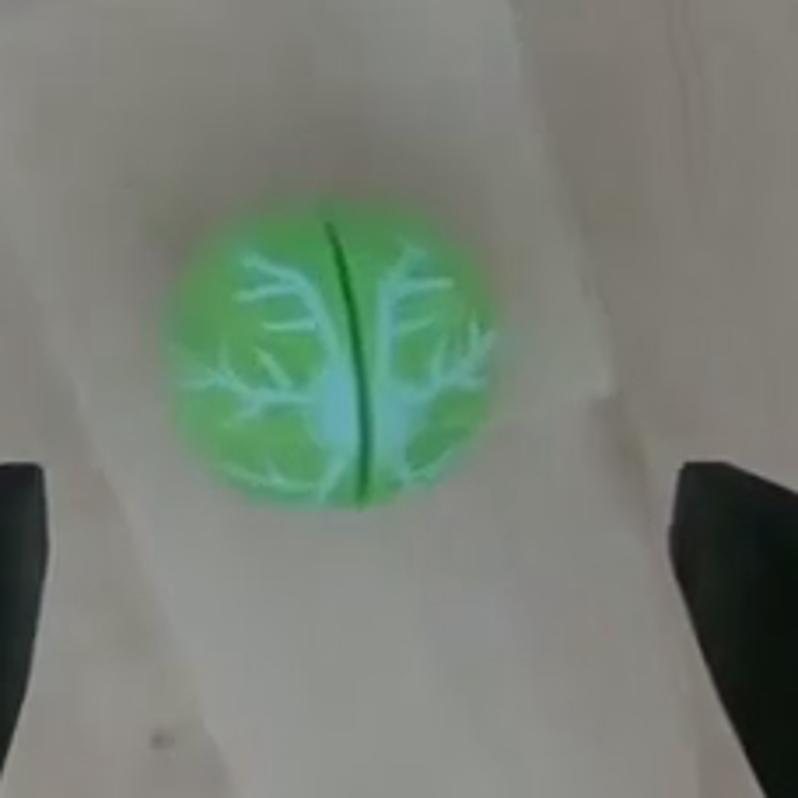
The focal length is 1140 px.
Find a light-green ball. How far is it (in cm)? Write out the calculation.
Pixel: (334, 358)
Opposite edges: (166, 355), (491, 355)
Size in the image = 491 − 166 = 325 px
Actual size ≈ 4.8 cm
Depth = focal length × actual size / size in the image = 1140 × 4.8 / 325 = 16.8 cm
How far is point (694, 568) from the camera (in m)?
0.103
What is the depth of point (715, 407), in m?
0.205
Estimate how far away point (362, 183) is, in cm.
19.5
